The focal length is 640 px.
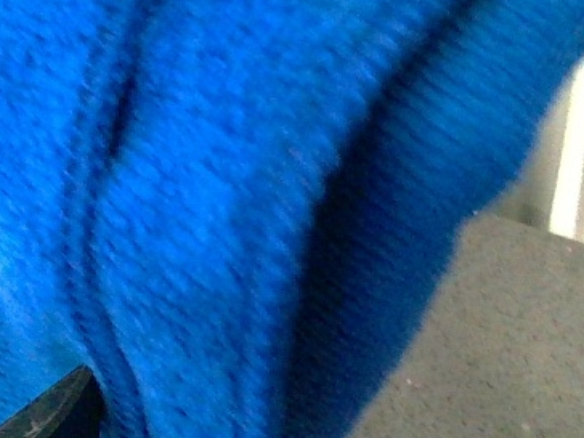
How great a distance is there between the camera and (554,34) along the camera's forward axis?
0.076 m

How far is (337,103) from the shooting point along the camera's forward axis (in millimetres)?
69

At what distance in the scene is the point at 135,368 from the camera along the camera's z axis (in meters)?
0.087

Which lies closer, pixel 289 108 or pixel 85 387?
pixel 289 108

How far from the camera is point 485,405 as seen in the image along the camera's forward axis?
15.03 inches

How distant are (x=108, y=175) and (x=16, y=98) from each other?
0.058 ft

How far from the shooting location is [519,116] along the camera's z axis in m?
0.075

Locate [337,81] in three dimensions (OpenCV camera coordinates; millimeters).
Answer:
(5, -15, 69)

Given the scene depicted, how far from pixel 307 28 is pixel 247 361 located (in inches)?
1.55

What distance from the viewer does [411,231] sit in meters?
0.078

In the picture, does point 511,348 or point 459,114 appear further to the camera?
point 511,348

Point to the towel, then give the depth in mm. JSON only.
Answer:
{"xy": [191, 172], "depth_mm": 74}

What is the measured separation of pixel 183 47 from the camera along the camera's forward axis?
77mm

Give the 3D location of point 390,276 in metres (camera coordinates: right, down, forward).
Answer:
(0.012, 0.007, 0.080)

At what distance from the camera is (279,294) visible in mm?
73

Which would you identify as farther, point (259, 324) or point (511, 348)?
point (511, 348)

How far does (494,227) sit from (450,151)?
472 mm

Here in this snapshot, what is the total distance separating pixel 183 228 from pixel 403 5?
3.5 centimetres
